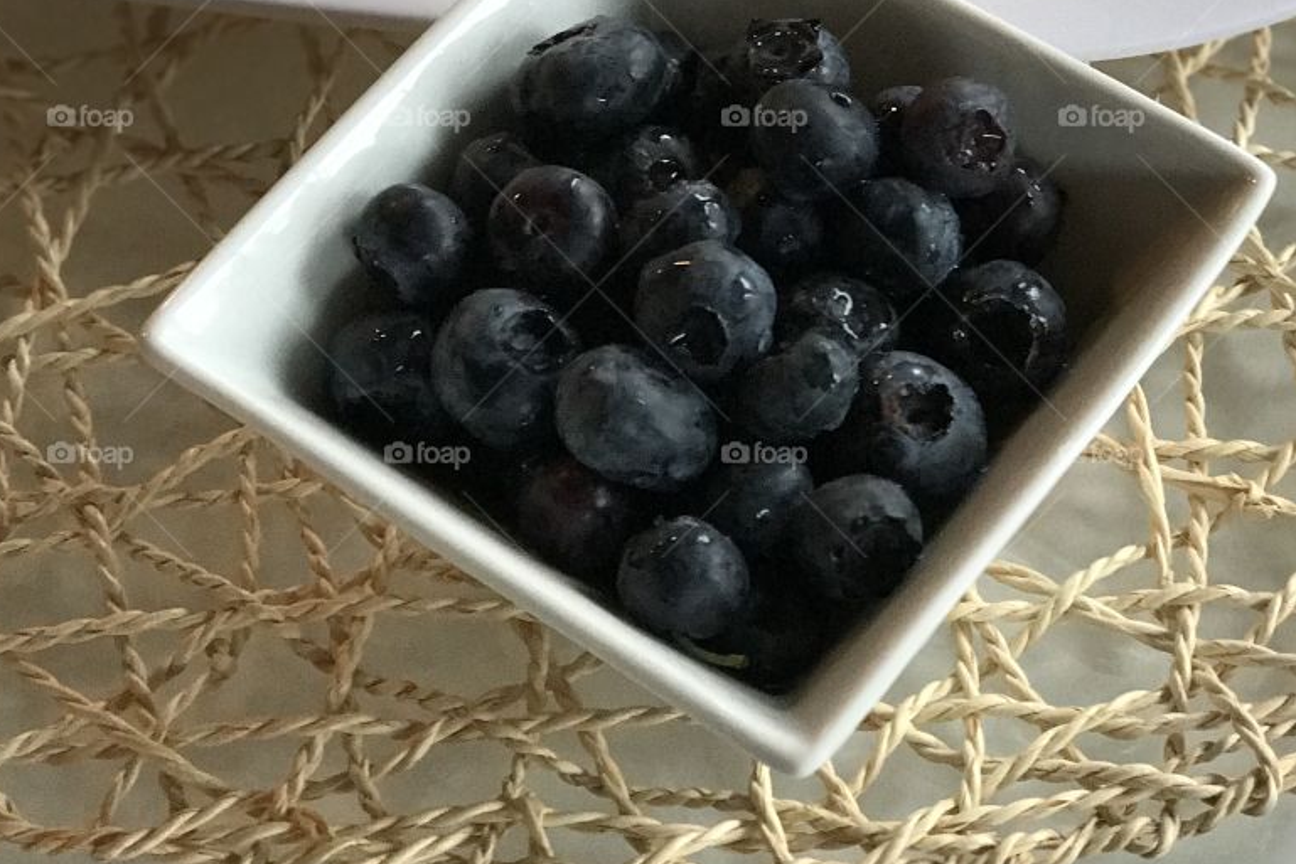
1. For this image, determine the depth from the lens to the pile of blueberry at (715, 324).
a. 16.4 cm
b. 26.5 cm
b
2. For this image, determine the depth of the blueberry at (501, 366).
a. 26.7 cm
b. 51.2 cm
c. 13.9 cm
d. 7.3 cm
a
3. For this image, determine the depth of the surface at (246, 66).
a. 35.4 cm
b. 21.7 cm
a
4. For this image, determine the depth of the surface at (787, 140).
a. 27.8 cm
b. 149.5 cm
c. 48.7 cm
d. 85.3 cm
a
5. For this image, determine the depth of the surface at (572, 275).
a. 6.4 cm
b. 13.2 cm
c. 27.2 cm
c
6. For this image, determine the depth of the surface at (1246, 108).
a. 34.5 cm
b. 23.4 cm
a
